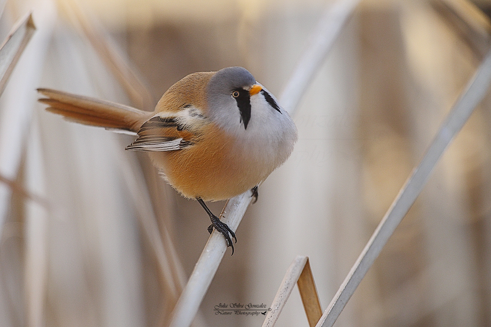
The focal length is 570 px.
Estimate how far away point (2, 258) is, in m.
0.33
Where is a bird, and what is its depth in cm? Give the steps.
Location: (198, 133)
Endpoints: (39, 100), (292, 149)
Apparent size = √((292 - 39)² + (149 - 100)²) = 258 px
Real size ≈ 11.2 cm
Distance = focal length · real size / apparent size = 570 · 11.2 / 258 = 24.7 cm
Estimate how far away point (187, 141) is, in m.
0.26
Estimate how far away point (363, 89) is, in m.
0.34
